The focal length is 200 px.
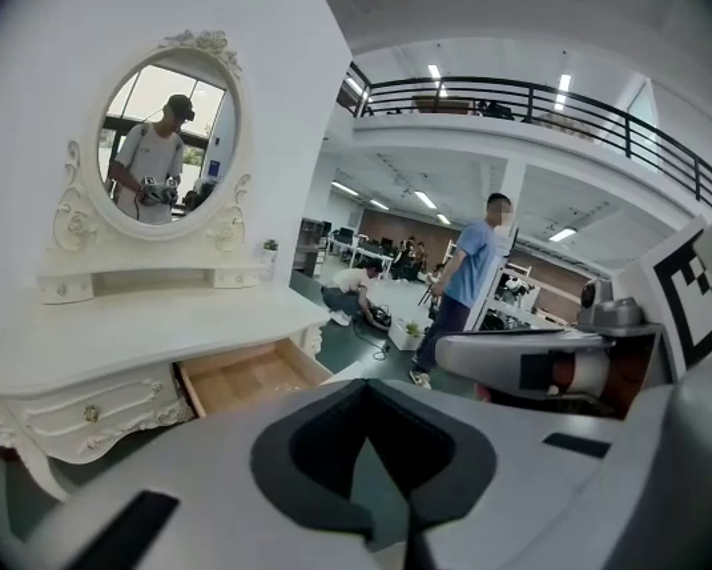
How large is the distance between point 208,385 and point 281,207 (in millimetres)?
752

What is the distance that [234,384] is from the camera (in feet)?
1.486

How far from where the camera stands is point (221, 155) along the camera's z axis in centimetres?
56.1

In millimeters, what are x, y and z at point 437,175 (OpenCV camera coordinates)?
(1553, -2122, 3417)

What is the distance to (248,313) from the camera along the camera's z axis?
0.551 m

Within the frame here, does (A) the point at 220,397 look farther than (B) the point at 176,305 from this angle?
No

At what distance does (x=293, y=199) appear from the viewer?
89.5 cm

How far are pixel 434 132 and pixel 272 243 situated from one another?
8.335 ft

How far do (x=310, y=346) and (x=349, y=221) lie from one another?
511.5cm

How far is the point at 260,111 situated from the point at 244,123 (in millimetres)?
99

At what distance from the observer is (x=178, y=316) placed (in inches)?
16.69

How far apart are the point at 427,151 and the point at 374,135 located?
838 millimetres

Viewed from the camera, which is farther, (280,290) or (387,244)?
(387,244)

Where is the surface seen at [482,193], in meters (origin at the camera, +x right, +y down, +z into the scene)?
(2.401, -1.744, 3.246)

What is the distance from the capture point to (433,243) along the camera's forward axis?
5.203 metres

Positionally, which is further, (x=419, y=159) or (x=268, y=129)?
(x=419, y=159)

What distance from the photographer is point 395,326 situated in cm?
222.7

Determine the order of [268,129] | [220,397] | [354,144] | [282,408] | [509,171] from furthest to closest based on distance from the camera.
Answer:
[354,144] → [509,171] → [268,129] → [220,397] → [282,408]

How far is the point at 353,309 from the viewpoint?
6.954 ft

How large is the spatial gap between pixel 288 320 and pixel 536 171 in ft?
9.180

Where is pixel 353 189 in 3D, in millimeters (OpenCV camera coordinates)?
(-79, -2471, 4918)

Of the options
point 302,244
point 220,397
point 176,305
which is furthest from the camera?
point 302,244

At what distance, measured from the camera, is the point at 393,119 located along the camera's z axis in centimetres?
228.8
